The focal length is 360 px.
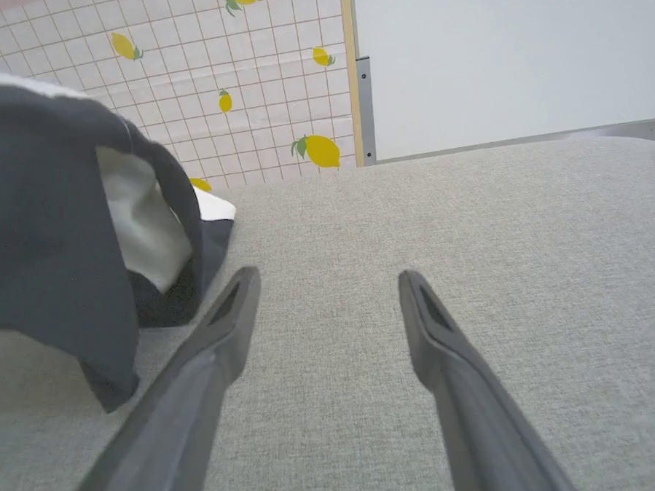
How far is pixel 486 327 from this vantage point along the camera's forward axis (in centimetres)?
19.6

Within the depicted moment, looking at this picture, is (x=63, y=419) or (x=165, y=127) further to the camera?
(x=165, y=127)

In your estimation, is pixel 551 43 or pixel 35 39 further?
pixel 551 43

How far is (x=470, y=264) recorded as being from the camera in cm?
23.7

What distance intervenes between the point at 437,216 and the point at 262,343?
171 mm

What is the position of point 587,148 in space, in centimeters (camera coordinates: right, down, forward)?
(27.5, -10.3, 38.4)

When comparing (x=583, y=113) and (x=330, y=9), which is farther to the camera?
(x=583, y=113)

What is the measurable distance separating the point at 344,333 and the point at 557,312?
0.117 m

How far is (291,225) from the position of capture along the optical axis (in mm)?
301

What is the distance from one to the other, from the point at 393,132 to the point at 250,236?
87.6 cm

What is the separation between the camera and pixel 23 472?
158 millimetres

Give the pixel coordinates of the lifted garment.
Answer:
(17, 217)

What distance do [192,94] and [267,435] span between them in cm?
81.6

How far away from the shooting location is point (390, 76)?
0.976 m

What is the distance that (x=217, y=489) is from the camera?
147 millimetres

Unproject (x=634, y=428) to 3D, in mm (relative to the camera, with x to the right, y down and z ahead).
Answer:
(127, 76, 148)

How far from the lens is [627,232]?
9.80 inches

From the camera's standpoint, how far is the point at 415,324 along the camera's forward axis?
89 mm
